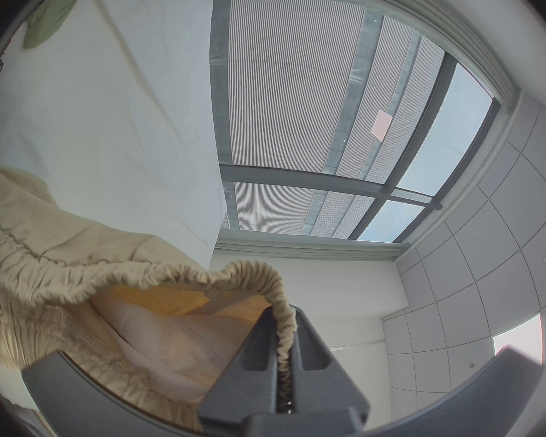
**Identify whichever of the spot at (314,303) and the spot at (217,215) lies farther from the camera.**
The spot at (314,303).

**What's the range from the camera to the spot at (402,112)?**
Approx. 3.0 ft.

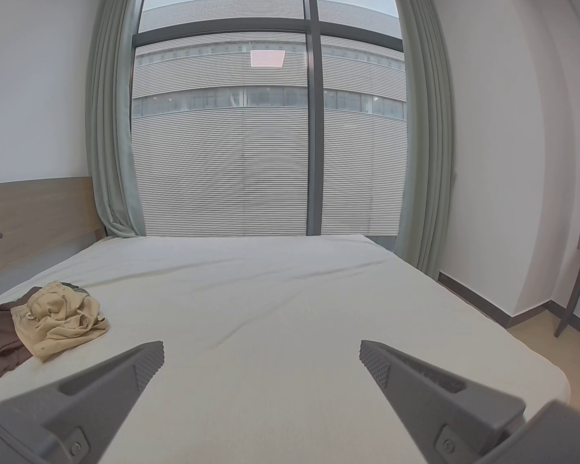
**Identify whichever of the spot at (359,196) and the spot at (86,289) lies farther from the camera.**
The spot at (359,196).

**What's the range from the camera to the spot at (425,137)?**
Approx. 4.5 ft.

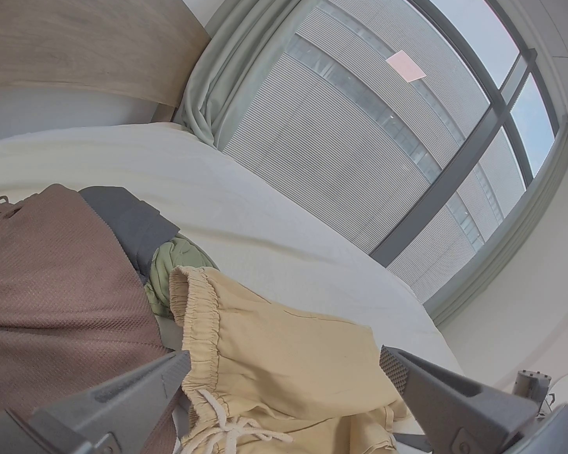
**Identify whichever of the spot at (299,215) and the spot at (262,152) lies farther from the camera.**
The spot at (262,152).

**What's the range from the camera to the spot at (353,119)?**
Approx. 3.6 ft.

